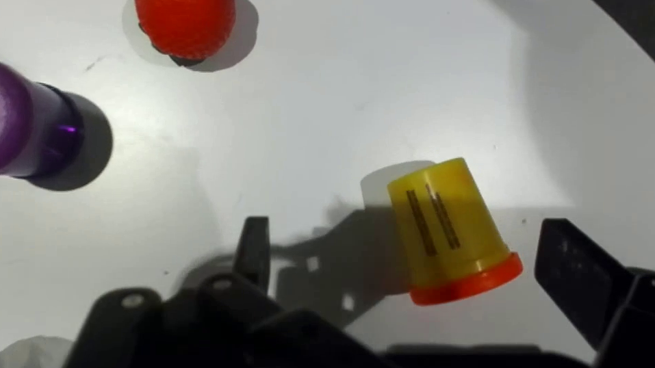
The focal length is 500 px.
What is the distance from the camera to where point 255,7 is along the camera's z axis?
0.246 meters

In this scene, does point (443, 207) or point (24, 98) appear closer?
point (24, 98)

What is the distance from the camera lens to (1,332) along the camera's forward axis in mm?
232

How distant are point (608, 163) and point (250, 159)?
0.186m

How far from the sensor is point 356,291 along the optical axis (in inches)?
9.99

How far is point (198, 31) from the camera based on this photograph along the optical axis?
0.209 metres

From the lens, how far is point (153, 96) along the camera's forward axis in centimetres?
24.1

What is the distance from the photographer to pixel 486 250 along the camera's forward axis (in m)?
0.213

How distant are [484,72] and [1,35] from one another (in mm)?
237

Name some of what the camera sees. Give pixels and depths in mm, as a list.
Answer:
- yellow cup (449, 226): 216 mm

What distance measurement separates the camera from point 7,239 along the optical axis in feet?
0.763

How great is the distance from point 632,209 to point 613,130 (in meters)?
0.042

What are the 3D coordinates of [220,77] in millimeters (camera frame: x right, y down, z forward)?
(-53, -53, 244)

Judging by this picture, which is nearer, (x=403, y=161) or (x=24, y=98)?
(x=24, y=98)

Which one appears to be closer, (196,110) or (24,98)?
(24,98)

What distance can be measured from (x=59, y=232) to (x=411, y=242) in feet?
0.541

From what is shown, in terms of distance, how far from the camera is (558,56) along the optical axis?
0.262m

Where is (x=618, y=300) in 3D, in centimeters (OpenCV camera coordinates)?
(6.9, 2.8, 12.3)
